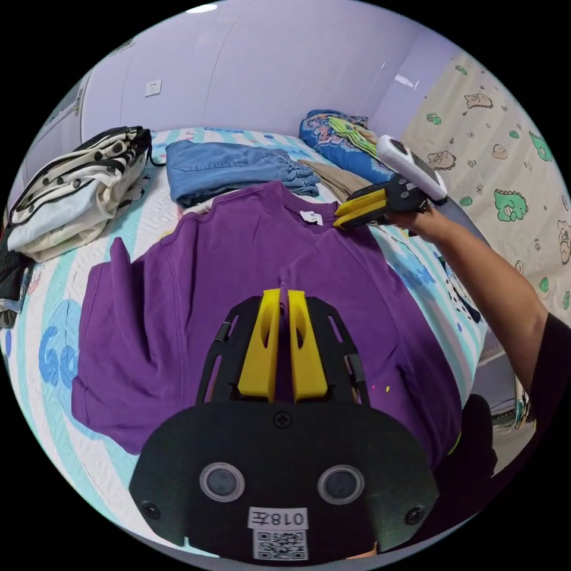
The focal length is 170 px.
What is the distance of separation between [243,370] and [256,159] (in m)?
0.379

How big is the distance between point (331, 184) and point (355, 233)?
0.239 meters

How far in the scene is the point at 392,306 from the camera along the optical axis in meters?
0.258

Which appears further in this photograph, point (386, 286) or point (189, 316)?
point (386, 286)

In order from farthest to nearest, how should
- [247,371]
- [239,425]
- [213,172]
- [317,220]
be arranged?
[317,220] > [213,172] > [247,371] > [239,425]

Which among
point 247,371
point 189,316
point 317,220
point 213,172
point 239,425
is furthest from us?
point 317,220

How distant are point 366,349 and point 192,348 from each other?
0.207 metres

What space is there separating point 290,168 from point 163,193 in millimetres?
272

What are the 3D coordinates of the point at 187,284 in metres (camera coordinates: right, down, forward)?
(-0.109, -0.008, 0.163)

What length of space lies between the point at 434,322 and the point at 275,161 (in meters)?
0.524

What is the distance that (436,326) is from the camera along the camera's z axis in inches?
12.00

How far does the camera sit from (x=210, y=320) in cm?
16.0

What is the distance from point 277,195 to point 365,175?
0.633 meters

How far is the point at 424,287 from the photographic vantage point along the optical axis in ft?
1.194

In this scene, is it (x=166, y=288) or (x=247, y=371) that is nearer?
(x=247, y=371)

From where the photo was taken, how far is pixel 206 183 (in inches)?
7.90

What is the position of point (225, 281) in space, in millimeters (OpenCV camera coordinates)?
(-73, -12, 189)

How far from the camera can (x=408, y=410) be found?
0.572ft

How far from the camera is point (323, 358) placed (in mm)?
74

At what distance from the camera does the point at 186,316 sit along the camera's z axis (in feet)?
0.492

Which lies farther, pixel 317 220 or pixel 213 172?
pixel 317 220

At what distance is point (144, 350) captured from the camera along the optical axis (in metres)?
0.118

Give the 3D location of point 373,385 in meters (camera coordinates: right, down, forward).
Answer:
(0.113, 0.123, 0.182)
